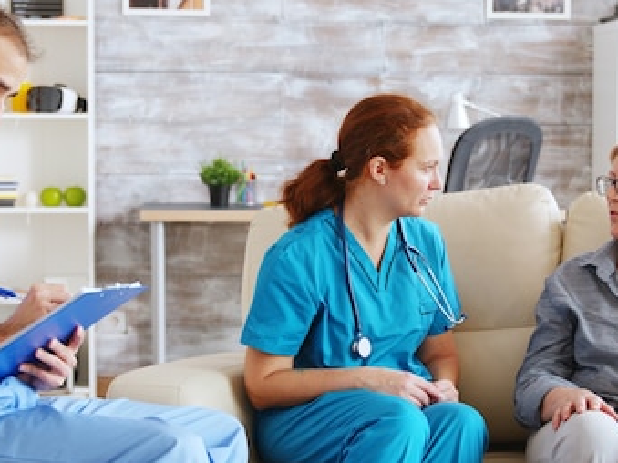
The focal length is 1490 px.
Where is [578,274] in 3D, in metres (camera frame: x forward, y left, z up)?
(3.07, -0.56, -0.09)

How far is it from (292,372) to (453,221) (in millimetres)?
608

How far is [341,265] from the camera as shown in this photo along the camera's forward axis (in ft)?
9.89

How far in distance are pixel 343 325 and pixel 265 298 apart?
0.56 feet

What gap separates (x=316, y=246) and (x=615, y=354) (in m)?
0.64

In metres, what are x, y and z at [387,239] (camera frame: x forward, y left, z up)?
(3.11, -0.16, -0.02)

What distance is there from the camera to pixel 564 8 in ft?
19.9

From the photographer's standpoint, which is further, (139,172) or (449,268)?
(139,172)

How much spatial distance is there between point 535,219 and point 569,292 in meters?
0.29

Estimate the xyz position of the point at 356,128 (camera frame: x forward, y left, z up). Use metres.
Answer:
(3.02, -0.10, 0.21)

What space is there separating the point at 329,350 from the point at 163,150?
3209 mm

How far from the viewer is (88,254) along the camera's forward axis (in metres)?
6.04

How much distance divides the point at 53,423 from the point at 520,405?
102 centimetres

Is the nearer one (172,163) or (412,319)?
(412,319)

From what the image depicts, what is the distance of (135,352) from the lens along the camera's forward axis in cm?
618

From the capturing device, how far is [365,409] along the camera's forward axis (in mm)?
2809

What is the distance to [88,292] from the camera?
2.27 meters

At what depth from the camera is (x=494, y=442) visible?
328 cm

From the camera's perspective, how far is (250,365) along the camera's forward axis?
2963mm

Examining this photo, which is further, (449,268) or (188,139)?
(188,139)

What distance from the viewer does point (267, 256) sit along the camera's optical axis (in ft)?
9.96

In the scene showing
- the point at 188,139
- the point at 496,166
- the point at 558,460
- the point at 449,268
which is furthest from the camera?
the point at 188,139

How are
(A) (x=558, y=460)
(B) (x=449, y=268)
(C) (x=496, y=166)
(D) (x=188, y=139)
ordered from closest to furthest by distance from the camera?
(A) (x=558, y=460) → (B) (x=449, y=268) → (C) (x=496, y=166) → (D) (x=188, y=139)
